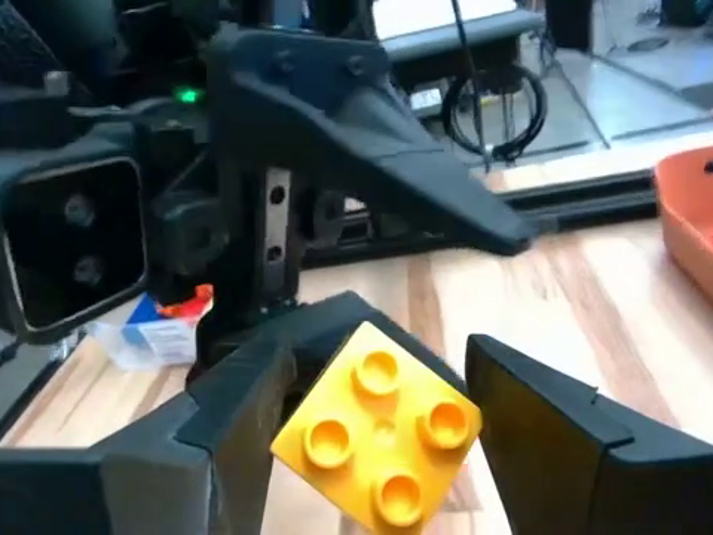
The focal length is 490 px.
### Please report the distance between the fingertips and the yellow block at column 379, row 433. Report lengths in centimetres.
approximately 2.3 centimeters

